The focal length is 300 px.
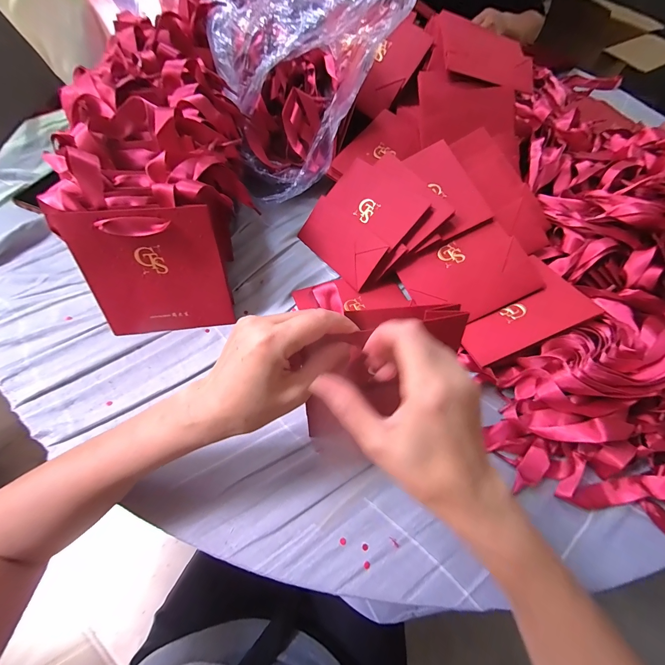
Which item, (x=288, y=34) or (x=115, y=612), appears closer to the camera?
(x=288, y=34)

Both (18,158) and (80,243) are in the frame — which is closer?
(80,243)

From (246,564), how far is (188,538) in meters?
0.056

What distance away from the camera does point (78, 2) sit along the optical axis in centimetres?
51.5

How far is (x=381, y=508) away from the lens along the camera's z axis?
11.05 inches

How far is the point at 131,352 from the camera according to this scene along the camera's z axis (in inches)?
13.65

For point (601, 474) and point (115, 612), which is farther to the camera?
point (115, 612)

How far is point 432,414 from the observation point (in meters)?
0.168

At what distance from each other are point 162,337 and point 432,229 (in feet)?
1.173

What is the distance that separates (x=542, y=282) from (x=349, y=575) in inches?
14.46

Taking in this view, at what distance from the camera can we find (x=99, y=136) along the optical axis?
1.010ft

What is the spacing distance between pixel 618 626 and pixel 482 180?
1908mm

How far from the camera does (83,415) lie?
1.005 feet

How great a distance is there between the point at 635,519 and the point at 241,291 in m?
0.486

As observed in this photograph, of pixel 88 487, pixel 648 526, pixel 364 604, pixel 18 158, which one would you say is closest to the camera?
pixel 88 487

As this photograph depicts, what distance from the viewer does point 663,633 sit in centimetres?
110.1

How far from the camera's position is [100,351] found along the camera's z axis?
0.344 meters

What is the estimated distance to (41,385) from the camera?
1.057ft

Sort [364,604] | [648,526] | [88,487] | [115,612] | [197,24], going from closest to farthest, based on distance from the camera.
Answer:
[88,487] → [648,526] → [364,604] → [197,24] → [115,612]

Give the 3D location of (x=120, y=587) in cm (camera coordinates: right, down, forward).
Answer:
(-61.1, 73.6, 85.5)

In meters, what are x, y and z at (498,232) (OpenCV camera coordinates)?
(0.207, -0.125, 0.369)

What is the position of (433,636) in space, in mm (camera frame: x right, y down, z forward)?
(276, 834, 814)

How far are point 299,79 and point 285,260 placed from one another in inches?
11.73
